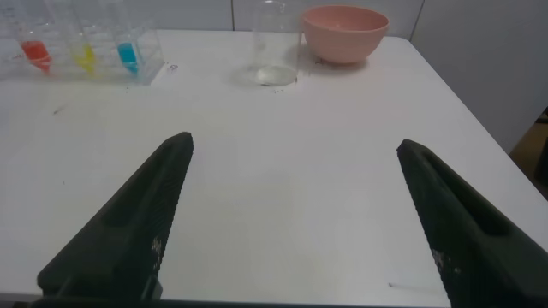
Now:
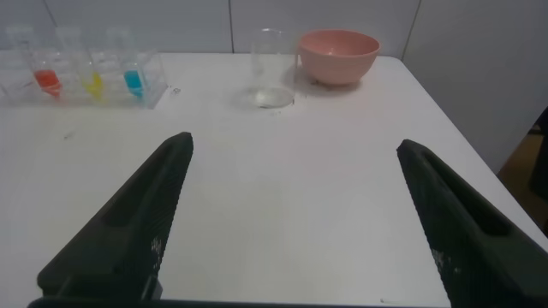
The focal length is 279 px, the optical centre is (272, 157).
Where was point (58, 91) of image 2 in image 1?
[48, 65]
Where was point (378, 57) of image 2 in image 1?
[385, 37]
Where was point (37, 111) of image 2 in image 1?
[25, 86]
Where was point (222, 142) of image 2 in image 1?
[221, 120]
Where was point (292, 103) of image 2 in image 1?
[295, 81]
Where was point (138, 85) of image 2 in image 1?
[132, 60]
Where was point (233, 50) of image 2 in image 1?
[233, 28]
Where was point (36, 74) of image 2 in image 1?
[23, 45]
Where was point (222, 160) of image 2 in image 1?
[220, 138]
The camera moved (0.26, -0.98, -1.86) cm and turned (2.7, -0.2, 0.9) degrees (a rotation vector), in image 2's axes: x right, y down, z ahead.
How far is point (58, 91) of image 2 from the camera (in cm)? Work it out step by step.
Match in image 1: (48, 65)
Lens distortion: small
Without the rotation = (48, 65) rotated by (-2.7, 0.2, -0.9) degrees = (51, 83)
Shift in y = 83 - 91 = -8 px, too small to triangulate
Estimated depth: about 46.1 cm
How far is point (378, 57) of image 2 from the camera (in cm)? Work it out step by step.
Match in image 1: (385, 37)
Lens distortion: small
Without the rotation = (385, 37) rotated by (-2.7, 0.2, -0.9) degrees = (382, 50)
Shift in y = 50 - 57 = -7 px, too small to triangulate
Estimated depth: about 64.1 cm
